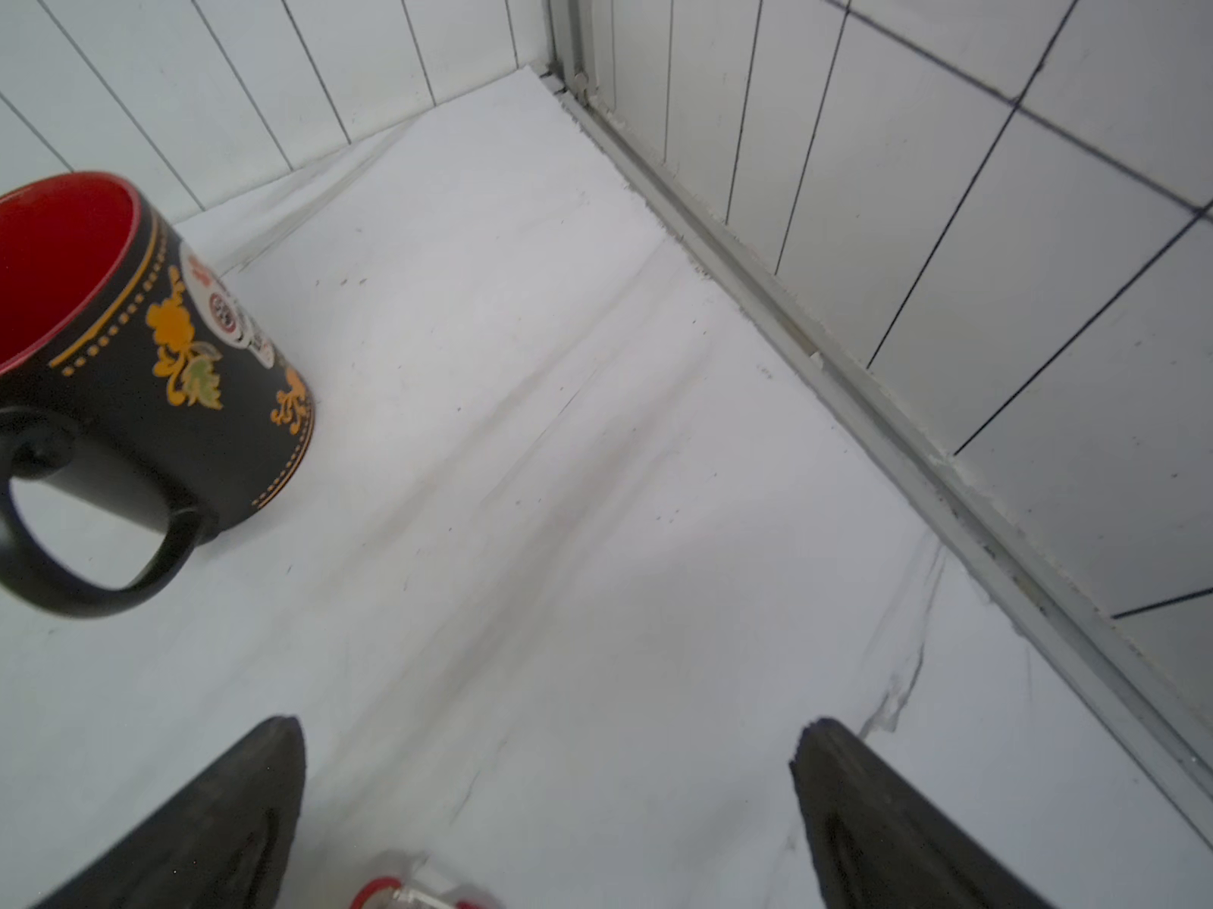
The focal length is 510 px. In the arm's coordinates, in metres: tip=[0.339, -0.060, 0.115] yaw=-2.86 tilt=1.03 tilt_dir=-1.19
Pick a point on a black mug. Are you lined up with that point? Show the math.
Black mug: at (51, 338)
Spot straight below the gripper: (595, 767)
Error right in the picture ≈ -0.152 m
Error up in the picture ≈ 0.100 m
Picture right, in the arm's axes = (cos(yaw), sin(yaw)) = (cos(-2.86), sin(-2.86)) = (-0.961, -0.278)
Picture up, in the arm's axes = (-sin(yaw), cos(yaw)) = (0.278, -0.961)
Move = error right * picture right + error up * picture up = -0.152 * (-0.961, -0.278) + 0.100 * (0.278, -0.961) = (0.174, -0.054) m
Goal = tip + move = (0.339, -0.060) + (0.174, -0.054) = (0.513, -0.114) m
Length of the move = sqrt(0.174^2 + (-0.054)^2) = 0.182 m
Lined up (within 0.02 m)? 0.182 >= 0.02, so no
